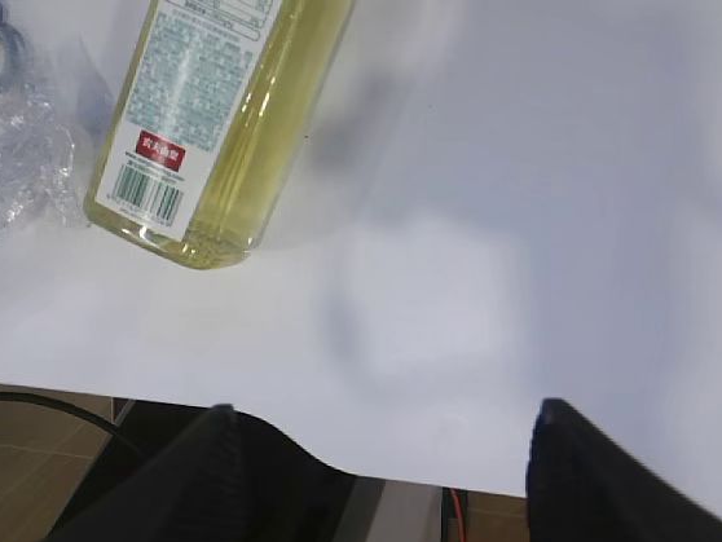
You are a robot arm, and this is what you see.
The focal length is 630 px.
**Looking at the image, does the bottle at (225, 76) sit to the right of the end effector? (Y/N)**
N

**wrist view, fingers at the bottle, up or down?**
In the picture, up.

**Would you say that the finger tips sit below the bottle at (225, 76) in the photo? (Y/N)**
Y.

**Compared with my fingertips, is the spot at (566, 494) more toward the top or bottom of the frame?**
The spot at (566, 494) is closer to the bottom edge than the fingertips.

